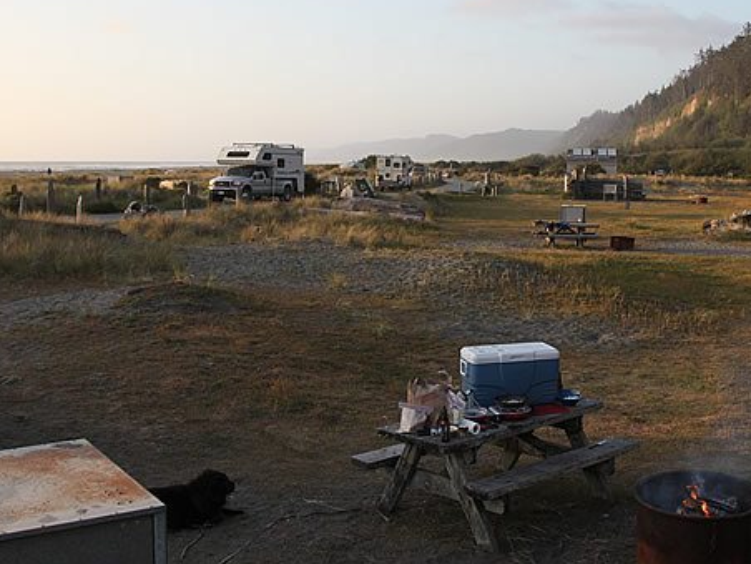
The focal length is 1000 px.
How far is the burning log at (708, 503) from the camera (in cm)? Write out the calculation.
Edge pixels: (683, 497), (737, 511)
Real span ≈ 32.7 cm
Span in the image = √((737 - 683)² + (511 - 497)²) = 56 px
Distance from the camera = focal length · real span / span in the image = 1000 · 32.7 / 56 = 583.9 cm
